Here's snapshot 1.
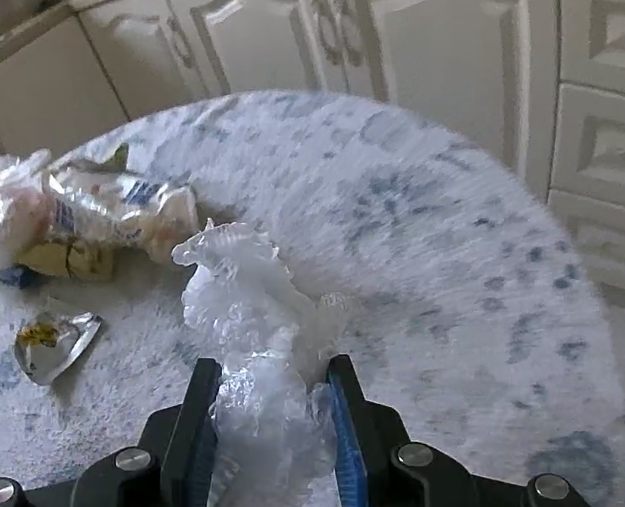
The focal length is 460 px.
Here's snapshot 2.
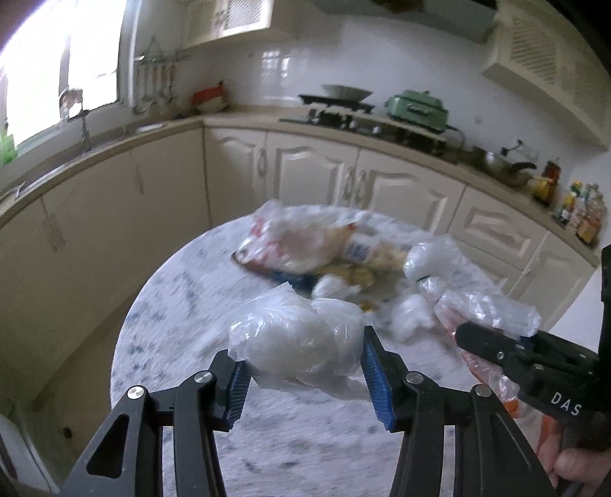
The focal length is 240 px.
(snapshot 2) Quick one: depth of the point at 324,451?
16.5 cm
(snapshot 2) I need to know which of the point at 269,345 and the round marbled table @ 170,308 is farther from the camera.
the round marbled table @ 170,308
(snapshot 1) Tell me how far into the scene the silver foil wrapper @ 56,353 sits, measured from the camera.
23.5 cm
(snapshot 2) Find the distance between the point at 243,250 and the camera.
36.4 cm
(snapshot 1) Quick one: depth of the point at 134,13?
97.1 cm
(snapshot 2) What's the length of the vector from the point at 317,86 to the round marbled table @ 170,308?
149.9 cm
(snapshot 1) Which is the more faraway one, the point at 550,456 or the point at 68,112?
the point at 68,112
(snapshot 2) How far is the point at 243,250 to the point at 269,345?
28.3 cm
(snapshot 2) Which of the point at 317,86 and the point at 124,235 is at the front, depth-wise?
the point at 124,235
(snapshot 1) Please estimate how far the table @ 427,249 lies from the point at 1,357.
27.7 cm
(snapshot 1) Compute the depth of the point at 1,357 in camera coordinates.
25.0 cm
